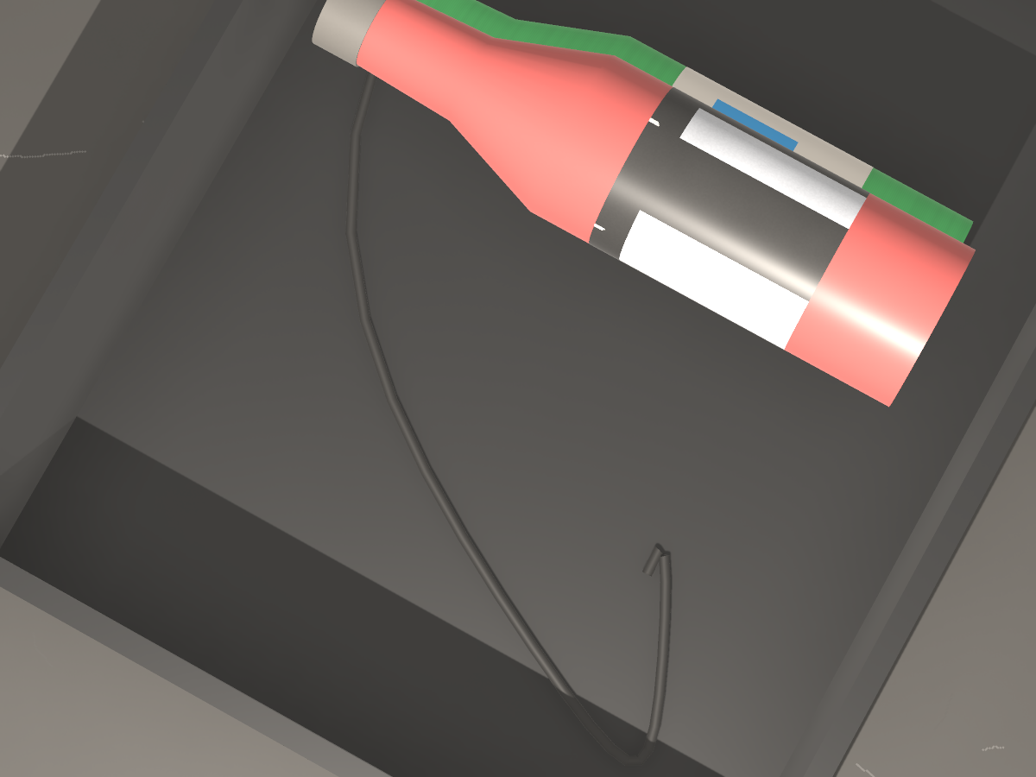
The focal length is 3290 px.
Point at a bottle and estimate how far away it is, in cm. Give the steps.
Pixel: (674, 189)
Edge pixels: (588, 242), (672, 87)
Size in the image = sqrt((672 - 588)^2 + (242 - 87)^2) = 176 px
Physical size: about 5.9 cm
Depth = focal length * physical size / size in the image = 3290 * 5.9 / 176 = 110.3 cm
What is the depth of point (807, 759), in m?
1.081
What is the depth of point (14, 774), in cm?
117.6
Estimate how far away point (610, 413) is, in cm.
119.0
